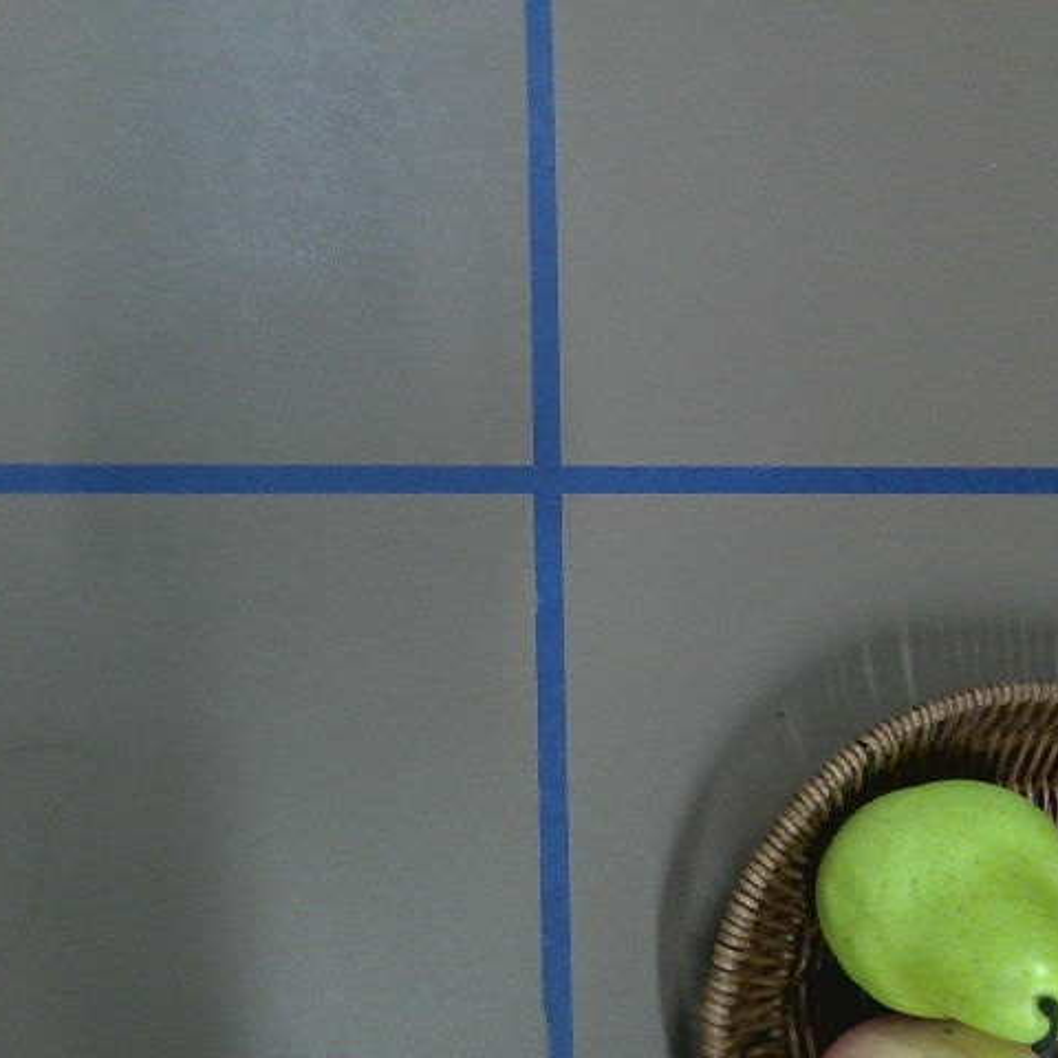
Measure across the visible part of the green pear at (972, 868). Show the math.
True span ≈ 6.8 cm
Edge pixels: (935, 1016), (994, 786)
Span in pixels = √((994 - 935)² + (1016 - 786)²) = 237 px
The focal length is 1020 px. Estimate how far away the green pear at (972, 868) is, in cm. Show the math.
Depth = focal length · true span / span in pixels = 1020 · 6.8 / 237 = 29.3 cm
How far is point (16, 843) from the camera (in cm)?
33.2
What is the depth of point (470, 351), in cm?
35.5
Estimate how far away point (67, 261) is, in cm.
34.7
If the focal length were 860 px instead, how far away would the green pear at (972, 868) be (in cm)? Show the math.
Depth = focal length · true span / span in pixels = 860 · 6.8 / 237 = 24.7 cm
